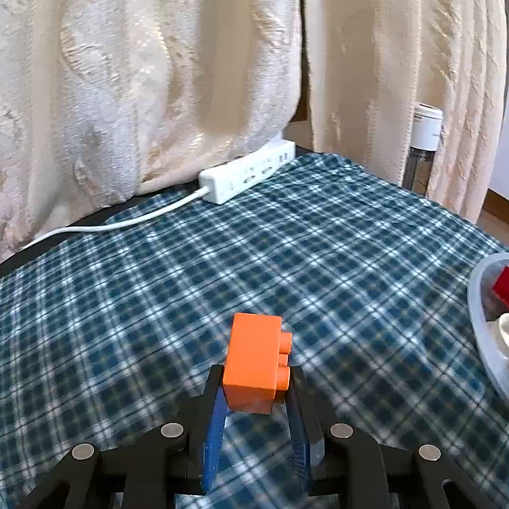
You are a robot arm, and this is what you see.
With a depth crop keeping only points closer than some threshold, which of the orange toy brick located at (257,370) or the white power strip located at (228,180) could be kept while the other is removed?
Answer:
The orange toy brick.
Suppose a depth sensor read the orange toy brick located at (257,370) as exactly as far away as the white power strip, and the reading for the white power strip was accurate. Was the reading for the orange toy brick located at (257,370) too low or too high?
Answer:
Too high.
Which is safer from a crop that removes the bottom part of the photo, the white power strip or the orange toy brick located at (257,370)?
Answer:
The white power strip.
